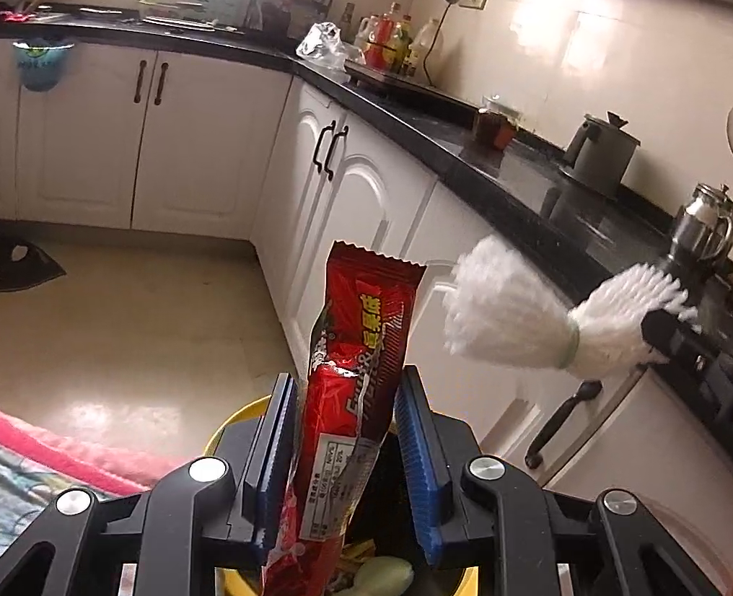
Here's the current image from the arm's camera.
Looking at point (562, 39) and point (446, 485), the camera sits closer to point (446, 485).
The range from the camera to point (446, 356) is five hundred seventy-four millimetres.
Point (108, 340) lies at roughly one thousand twenty-four millimetres from the camera.
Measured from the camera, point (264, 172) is one thousand three hundred fifty-four millimetres away.
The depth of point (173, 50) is one thousand thirteen millimetres.
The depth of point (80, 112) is nine hundred ninety-nine millimetres.
